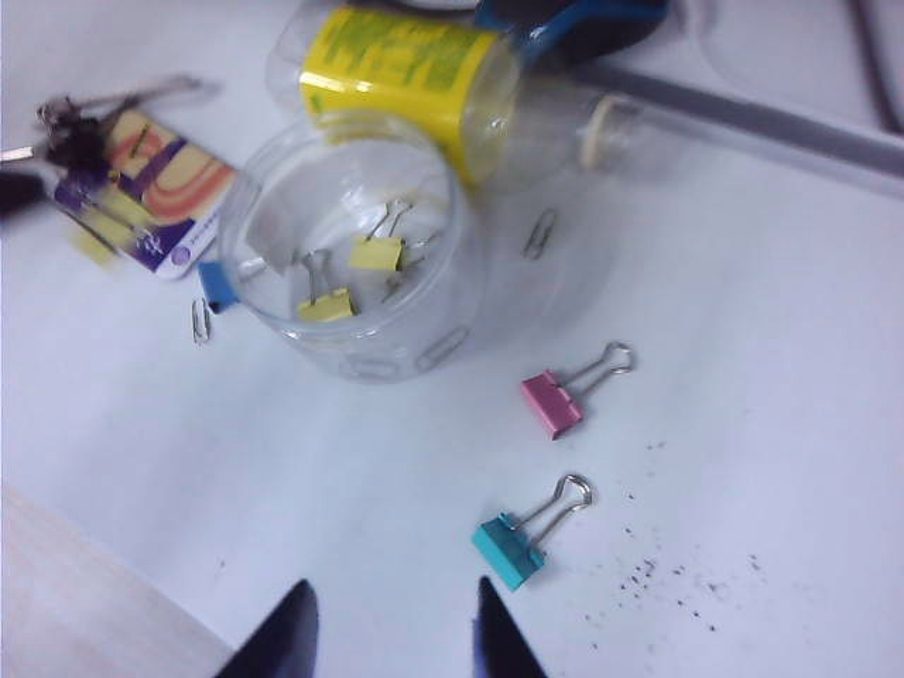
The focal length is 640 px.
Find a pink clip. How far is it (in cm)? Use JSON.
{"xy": [547, 396], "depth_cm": 26.6}
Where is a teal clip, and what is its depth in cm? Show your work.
Pixel: (513, 554)
Edge pixels: (489, 564), (589, 483)
Span in pixels = sqrt((589 - 489)^2 + (564 - 483)^2) = 129 px
True span: about 5.0 cm
Depth = focal length * true span / span in pixels = 640 * 5.0 / 129 = 24.8 cm
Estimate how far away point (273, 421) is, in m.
0.296
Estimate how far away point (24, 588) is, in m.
0.355
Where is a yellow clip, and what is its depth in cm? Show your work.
Pixel: (372, 253)
Edge pixels: (352, 252), (402, 254)
Span in pixels = sqrt((402 - 352)^2 + (254 - 252)^2) = 50 px
True span: about 2.5 cm
Depth = focal length * true span / span in pixels = 640 * 2.5 / 50 = 32.0 cm
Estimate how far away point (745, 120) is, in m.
0.295
